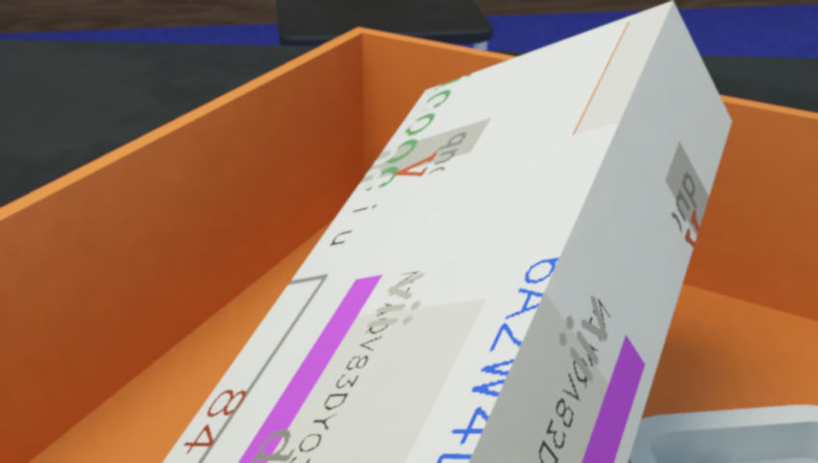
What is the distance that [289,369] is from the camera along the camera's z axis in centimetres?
18.4

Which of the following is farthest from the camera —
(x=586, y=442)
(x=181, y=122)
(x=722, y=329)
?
(x=722, y=329)

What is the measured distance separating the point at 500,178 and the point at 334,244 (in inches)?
1.99

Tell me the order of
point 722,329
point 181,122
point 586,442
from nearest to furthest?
point 586,442
point 181,122
point 722,329

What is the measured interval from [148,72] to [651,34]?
36.3cm

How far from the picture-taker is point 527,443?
14.2 cm

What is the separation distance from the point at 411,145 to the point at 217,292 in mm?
94

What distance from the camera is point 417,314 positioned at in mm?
171

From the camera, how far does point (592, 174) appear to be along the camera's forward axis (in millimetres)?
174

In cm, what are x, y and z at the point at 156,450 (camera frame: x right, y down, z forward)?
(-7.1, 6.2, 23.8)

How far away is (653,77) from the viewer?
0.658 feet

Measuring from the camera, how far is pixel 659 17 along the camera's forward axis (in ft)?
0.700

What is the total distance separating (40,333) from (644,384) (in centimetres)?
15.6

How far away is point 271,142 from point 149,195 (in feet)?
0.193

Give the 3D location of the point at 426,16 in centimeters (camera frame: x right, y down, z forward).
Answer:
(3.8, -45.2, 178.2)

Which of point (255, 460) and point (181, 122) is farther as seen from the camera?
point (181, 122)

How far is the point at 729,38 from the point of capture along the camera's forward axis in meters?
3.130

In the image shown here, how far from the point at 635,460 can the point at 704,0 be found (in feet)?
11.667

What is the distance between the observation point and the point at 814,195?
27.4 centimetres

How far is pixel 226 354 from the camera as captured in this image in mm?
275

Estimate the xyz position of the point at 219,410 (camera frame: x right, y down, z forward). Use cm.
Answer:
(-4.2, 4.0, 18.9)

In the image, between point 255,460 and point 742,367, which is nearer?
point 255,460
